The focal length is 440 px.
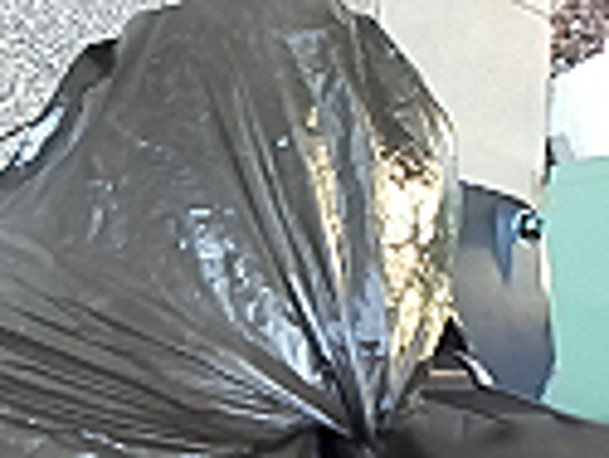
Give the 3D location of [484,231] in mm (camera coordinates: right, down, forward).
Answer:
(272, 4, 702)

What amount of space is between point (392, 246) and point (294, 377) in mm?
51

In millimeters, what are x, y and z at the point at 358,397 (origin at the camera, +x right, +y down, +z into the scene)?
(14, 46, 122)

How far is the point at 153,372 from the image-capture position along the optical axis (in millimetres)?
126

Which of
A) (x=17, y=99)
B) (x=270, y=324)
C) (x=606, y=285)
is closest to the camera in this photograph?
(x=270, y=324)

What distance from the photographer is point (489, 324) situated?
66.1 cm

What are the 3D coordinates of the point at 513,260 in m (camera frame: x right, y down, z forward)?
(0.319, 0.049, 0.711)

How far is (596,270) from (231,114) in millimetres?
1111

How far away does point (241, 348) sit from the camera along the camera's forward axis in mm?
122

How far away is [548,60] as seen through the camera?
133.0cm

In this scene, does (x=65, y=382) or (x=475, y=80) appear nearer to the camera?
(x=65, y=382)

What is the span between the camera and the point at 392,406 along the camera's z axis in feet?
0.415

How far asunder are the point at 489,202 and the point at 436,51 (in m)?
0.560

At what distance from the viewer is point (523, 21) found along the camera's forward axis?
128.9 cm

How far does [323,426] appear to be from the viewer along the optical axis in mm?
120

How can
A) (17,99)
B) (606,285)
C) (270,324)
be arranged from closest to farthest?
(270,324) → (17,99) → (606,285)

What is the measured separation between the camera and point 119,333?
0.132m

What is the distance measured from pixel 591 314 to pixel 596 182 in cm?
30.7

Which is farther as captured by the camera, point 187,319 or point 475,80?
point 475,80

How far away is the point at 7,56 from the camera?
653 mm

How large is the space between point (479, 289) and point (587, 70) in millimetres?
1059

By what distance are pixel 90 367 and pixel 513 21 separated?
1.436 metres
